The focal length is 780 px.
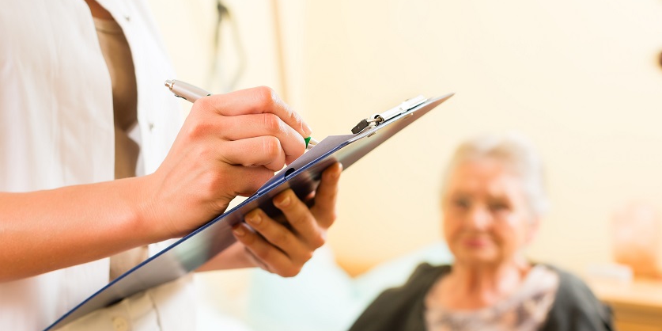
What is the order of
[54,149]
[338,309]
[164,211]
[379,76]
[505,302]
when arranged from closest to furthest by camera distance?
1. [164,211]
2. [54,149]
3. [505,302]
4. [338,309]
5. [379,76]

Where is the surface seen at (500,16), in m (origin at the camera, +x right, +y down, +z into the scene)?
(0.58, -0.51, 2.67)

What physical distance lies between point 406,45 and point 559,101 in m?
0.59

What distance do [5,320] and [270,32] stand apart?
2.12 metres

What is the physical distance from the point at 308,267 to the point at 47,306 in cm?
187

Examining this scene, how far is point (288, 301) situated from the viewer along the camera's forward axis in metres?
2.36

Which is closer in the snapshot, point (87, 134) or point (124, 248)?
point (124, 248)

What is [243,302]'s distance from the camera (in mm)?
2443

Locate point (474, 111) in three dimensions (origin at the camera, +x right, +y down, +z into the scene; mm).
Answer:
(508, -191, 2730)

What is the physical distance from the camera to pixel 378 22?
2879mm

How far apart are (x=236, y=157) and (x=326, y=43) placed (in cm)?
252

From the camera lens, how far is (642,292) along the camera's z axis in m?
2.20

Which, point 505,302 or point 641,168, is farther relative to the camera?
point 641,168

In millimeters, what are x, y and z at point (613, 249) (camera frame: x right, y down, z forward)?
(905, 267, 2451)

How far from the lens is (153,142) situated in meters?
0.72

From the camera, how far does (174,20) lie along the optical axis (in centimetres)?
201

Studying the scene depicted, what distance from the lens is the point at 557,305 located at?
1.88 metres

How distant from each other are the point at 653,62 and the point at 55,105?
2.21 metres

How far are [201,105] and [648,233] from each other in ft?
7.11

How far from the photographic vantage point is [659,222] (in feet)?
7.78

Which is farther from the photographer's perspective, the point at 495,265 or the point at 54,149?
the point at 495,265

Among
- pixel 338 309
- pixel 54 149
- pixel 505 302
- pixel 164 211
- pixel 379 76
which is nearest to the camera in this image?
pixel 164 211

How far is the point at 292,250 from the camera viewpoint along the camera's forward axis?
684mm
